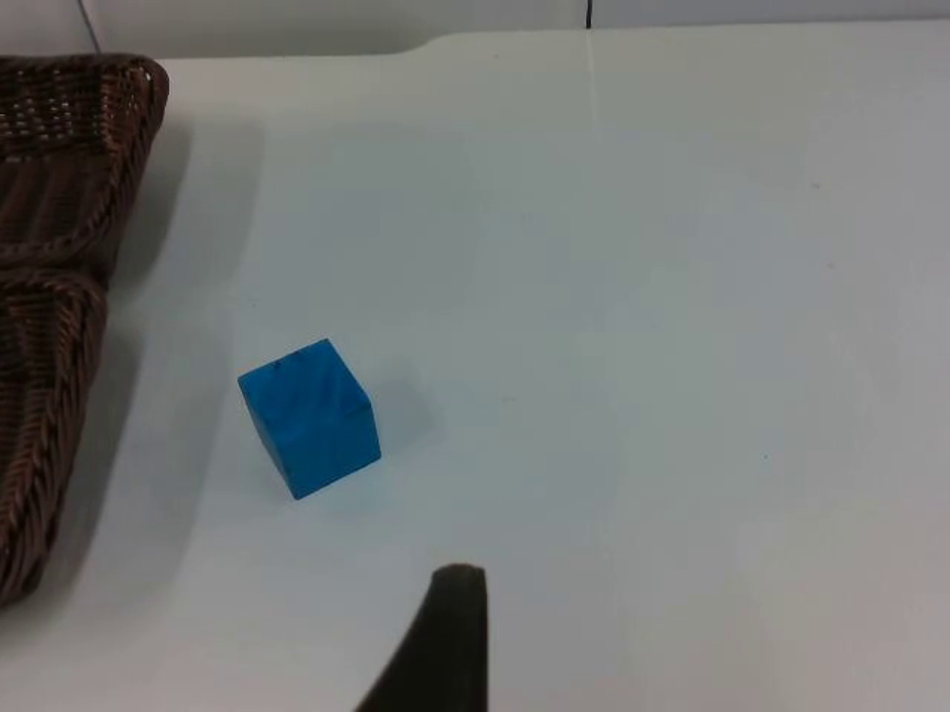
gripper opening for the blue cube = 5.3 cm
